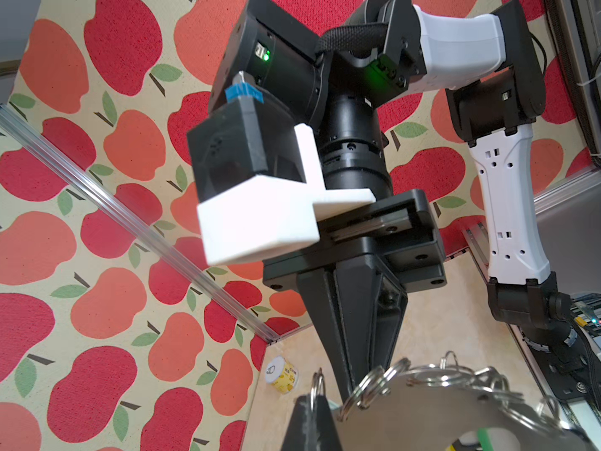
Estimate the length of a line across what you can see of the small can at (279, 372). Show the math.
Real size ≈ 9.0 cm
Edge pixels: (269, 364), (294, 386)
Apparent size = √((294 − 269)² + (386 − 364)²) = 33 px
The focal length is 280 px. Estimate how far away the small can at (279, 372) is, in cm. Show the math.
Depth = focal length × real size / apparent size = 280 × 9.0 / 33 = 76.4 cm
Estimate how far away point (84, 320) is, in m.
0.67
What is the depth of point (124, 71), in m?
0.61
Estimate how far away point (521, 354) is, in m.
0.47
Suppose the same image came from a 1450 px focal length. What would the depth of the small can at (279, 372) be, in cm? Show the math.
Depth = focal length × real size / apparent size = 1450 × 9.0 / 33 = 395.5 cm
